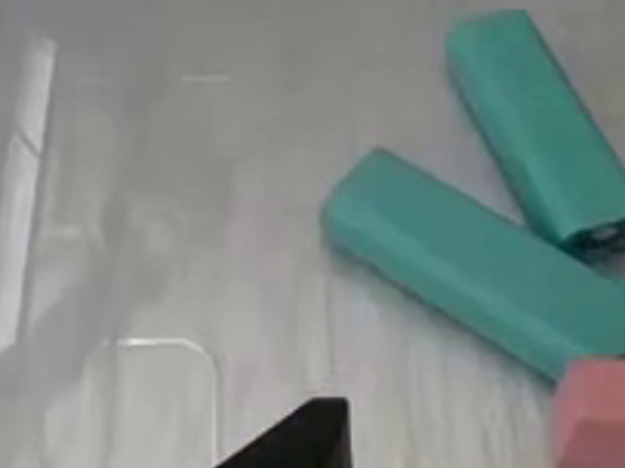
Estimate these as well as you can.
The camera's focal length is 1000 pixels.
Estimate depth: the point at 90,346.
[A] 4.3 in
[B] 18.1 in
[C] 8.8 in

[C] 8.8 in

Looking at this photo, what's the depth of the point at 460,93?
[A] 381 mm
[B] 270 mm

[B] 270 mm

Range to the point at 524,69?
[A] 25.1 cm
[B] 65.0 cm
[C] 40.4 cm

[A] 25.1 cm

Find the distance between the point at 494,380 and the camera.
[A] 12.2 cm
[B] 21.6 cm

[B] 21.6 cm

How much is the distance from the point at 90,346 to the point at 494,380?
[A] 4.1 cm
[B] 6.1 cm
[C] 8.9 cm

[C] 8.9 cm

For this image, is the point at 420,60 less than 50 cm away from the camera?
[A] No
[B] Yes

[B] Yes

